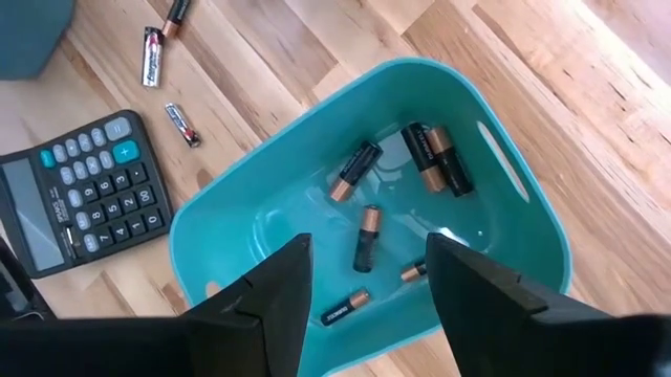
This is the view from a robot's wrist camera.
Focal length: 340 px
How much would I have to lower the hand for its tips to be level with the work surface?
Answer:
Around 148 mm.
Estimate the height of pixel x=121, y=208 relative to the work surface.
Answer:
Around 21 mm.
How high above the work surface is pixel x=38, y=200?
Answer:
Around 37 mm.
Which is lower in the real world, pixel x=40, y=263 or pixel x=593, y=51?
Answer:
Pixel x=593, y=51.
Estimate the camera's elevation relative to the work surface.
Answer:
Around 254 mm.
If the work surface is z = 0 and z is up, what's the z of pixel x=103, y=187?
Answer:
Around 24 mm.
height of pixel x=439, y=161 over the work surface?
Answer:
Around 16 mm.
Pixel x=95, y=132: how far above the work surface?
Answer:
Around 22 mm.
